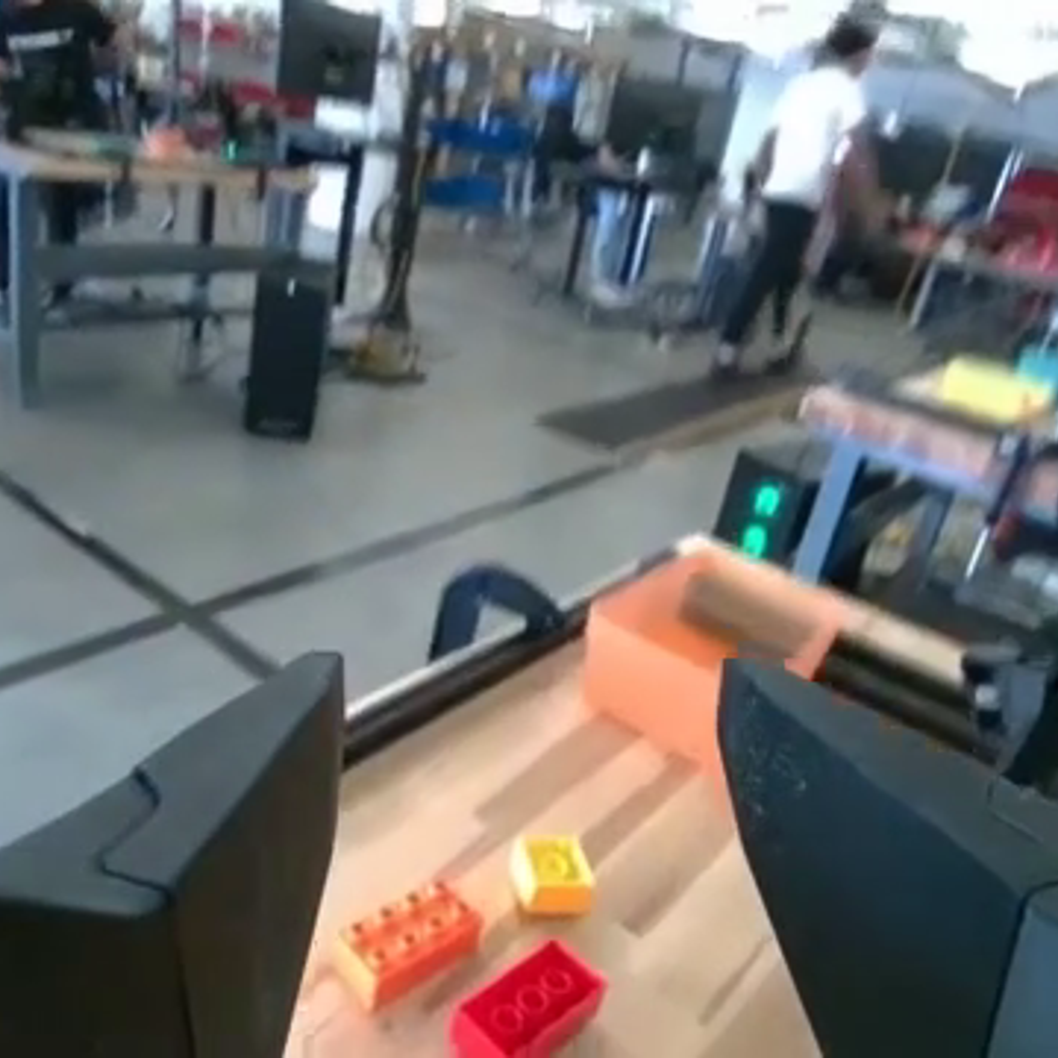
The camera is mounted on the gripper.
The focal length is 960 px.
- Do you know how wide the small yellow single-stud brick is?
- 3.9 centimeters
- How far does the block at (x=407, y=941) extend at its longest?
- 6.6 centimeters
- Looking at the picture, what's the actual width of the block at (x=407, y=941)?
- 3.5 centimeters
